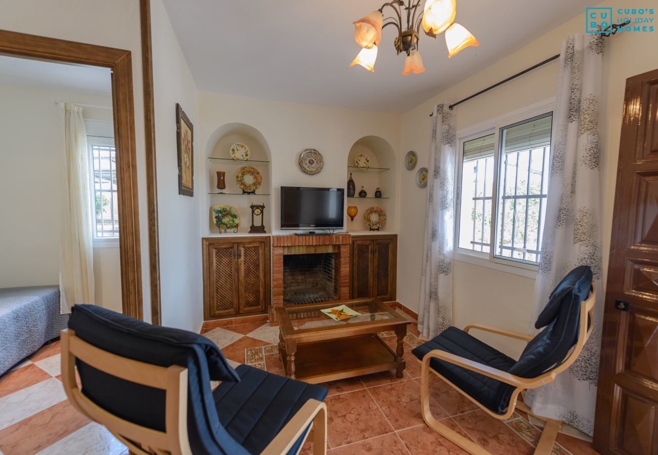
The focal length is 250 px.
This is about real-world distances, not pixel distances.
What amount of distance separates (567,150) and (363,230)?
251 centimetres

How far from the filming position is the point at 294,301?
11.1ft

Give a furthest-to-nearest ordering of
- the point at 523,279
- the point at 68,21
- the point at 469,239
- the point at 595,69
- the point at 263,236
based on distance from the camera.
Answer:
the point at 263,236 → the point at 469,239 → the point at 523,279 → the point at 595,69 → the point at 68,21

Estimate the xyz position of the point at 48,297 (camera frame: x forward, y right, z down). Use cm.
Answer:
(238, -265, 66)

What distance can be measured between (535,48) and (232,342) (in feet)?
12.1

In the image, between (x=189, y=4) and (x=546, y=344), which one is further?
(x=189, y=4)

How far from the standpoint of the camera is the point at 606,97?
1.49 m

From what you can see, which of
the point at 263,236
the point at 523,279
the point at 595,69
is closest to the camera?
the point at 595,69

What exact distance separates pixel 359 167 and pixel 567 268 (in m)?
2.58

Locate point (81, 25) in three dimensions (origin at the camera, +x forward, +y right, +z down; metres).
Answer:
(1.20, -1.18, -0.96)

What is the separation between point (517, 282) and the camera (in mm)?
2031

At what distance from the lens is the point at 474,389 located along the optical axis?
1.40 m

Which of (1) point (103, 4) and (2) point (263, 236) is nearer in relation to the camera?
(1) point (103, 4)

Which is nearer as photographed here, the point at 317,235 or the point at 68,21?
the point at 68,21

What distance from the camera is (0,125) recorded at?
243 centimetres

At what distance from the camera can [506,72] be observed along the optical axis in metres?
2.10

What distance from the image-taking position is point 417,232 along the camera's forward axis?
318 cm

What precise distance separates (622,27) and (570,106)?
430 mm

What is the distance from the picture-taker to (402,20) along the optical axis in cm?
169

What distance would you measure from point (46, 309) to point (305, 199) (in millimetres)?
2707

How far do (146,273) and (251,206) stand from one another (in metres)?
2.00

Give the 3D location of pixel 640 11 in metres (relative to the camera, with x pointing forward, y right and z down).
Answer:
(1.36, 1.68, -1.17)

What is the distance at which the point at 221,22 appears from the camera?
175 centimetres
